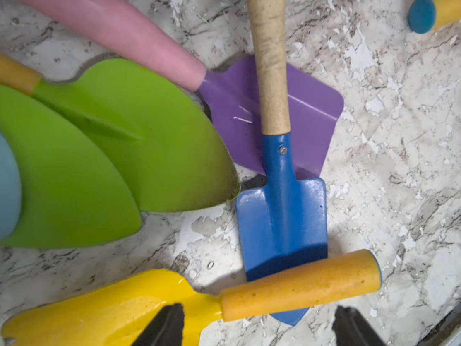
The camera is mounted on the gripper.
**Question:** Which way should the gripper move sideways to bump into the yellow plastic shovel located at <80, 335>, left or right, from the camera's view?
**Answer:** Left.

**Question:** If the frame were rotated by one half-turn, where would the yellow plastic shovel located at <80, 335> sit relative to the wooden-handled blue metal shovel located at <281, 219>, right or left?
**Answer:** Right.

